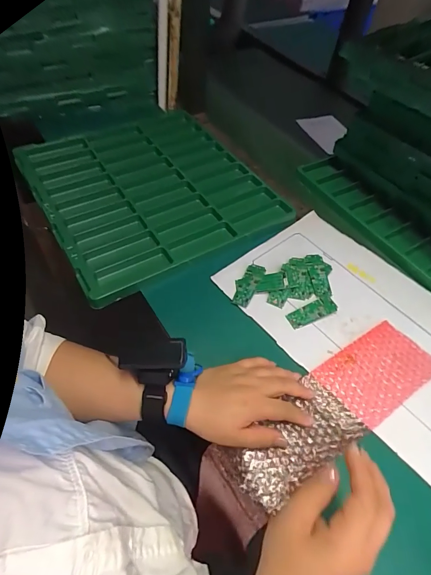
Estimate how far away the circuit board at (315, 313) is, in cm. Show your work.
Edges: (289, 322), (334, 302)
Real size ≈ 7.0 cm
Apparent size = sqrt((334 - 289)^2 + (322 - 302)^2) = 49 px
Focal length ≈ 340 px
Distance = focal length * real size / apparent size = 340 * 7.0 / 49 = 48.6 cm
